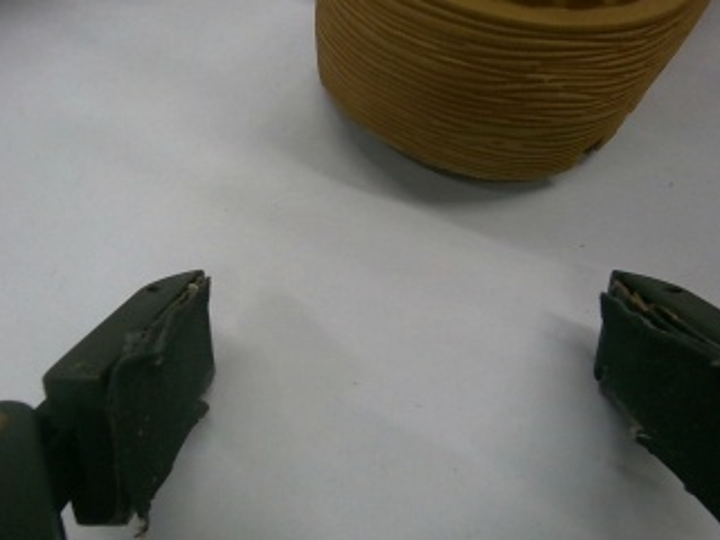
Operator: depth of the spot at column 518, row 248
Roughly is fine. Write numbers in words.
Robot: Five inches
Operator: Between the spot at column 412, row 403 and the boot at column 505, row 77, how far is it? Roughly is fine. Write numbers in words.
Robot: Three inches
Operator: Let me know whether the boot at column 505, row 77 is farther from the camera than 1.9 inches.
Robot: Yes
